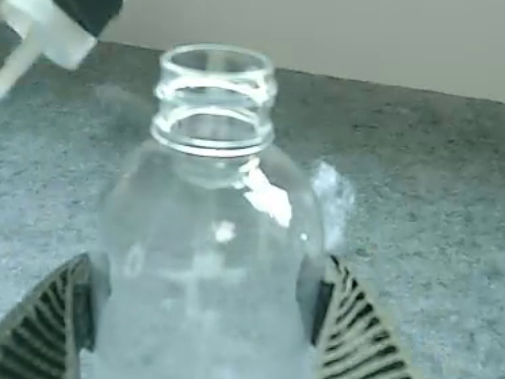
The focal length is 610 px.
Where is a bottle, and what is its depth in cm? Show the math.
Pixel: (213, 228)
Edge pixels: (101, 257), (302, 265)
Size in pixels = sqrt((302 - 101)^2 + (265 - 257)^2) = 201 px
Actual size: about 3.6 cm
Depth = focal length * actual size / size in pixels = 610 * 3.6 / 201 = 10.9 cm
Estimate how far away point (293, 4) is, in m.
0.447
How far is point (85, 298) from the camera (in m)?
0.112
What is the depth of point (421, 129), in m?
0.389
